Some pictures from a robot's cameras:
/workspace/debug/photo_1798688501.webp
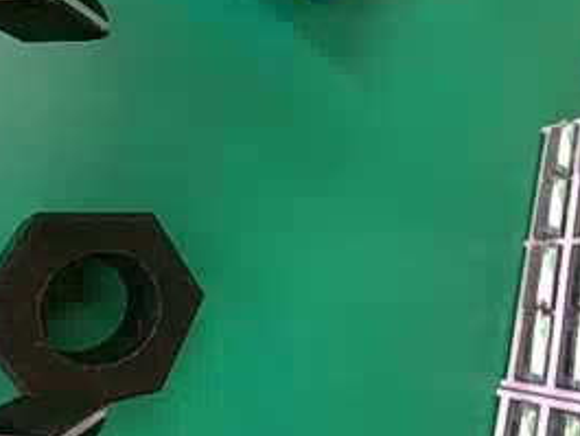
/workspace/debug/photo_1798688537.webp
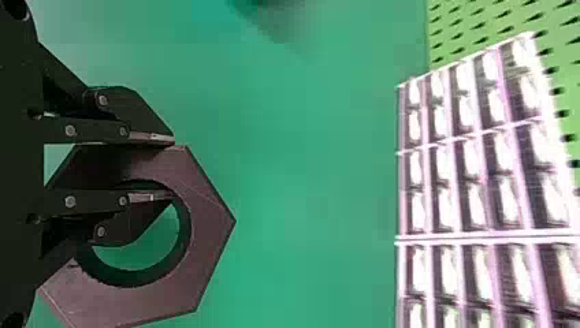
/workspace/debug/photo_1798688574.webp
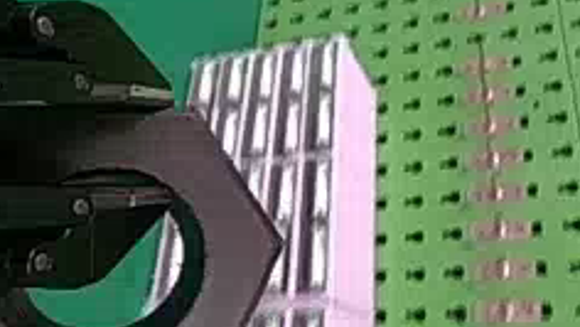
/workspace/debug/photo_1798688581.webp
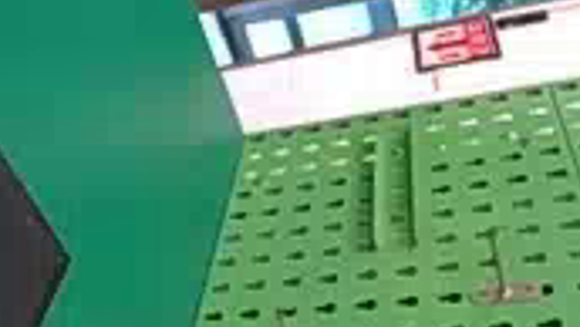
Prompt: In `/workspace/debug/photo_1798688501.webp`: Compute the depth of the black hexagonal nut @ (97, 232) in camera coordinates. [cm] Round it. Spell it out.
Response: Twenty-two centimetres.

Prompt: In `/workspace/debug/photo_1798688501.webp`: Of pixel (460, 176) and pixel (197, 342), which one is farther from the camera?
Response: Pixel (460, 176).

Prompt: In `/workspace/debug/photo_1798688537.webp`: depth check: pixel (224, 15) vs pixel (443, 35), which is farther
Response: Pixel (443, 35).

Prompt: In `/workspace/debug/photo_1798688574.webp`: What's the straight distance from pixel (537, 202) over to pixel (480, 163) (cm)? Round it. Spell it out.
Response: Nine centimetres.

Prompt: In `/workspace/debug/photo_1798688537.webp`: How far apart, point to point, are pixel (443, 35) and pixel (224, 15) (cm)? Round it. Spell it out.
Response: Sixty-eight centimetres.

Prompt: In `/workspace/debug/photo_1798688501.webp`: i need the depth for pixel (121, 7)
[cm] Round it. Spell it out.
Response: Twenty-nine centimetres.

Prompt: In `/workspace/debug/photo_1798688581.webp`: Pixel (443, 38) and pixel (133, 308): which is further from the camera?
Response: Pixel (443, 38).

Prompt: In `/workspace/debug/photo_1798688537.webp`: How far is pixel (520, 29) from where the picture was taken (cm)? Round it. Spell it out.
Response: Sixty-three centimetres.

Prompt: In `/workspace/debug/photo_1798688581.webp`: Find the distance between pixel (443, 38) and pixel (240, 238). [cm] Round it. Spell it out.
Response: Seventy-five centimetres.

